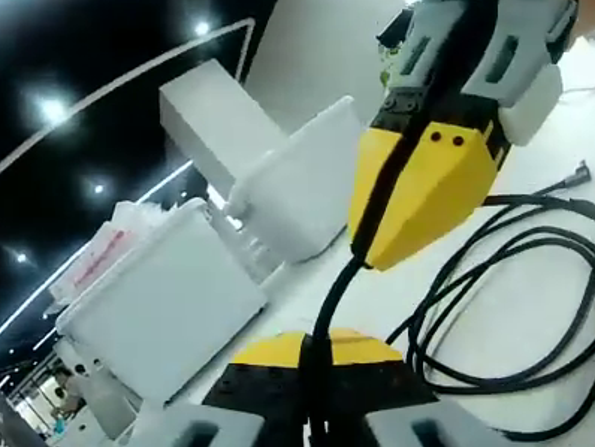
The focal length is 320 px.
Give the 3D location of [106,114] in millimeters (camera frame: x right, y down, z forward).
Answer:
(-2099, -1093, 2829)

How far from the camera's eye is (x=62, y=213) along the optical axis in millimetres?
3529

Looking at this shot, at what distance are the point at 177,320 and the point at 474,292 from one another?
55.0cm

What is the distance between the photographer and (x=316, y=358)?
0.324 feet

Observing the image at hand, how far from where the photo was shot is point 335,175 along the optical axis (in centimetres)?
74.2

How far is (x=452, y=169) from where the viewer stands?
8.9cm

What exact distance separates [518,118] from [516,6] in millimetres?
53

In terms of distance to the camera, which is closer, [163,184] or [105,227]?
[105,227]

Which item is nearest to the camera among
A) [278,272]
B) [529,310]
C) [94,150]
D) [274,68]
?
[529,310]

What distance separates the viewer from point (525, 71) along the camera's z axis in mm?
77

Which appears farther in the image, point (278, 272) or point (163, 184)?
point (163, 184)

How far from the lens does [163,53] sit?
2.607m

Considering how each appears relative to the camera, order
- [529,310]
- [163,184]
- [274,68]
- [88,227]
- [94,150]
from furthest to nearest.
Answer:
[163,184] > [88,227] > [274,68] > [94,150] > [529,310]

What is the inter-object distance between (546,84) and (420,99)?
51 millimetres

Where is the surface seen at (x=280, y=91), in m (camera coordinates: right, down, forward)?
(-0.250, -1.771, 4.022)

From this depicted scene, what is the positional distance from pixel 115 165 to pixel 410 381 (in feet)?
14.735

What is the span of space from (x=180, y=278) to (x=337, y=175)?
1.399ft

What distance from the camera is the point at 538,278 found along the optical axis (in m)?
0.154

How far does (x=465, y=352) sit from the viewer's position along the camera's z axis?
16.6 centimetres

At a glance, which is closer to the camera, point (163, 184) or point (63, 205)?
point (63, 205)

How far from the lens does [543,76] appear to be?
76 mm

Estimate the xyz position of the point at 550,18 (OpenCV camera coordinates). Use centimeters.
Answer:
(9.3, -7.1, 6.9)

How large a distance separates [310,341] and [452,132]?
0.284 feet
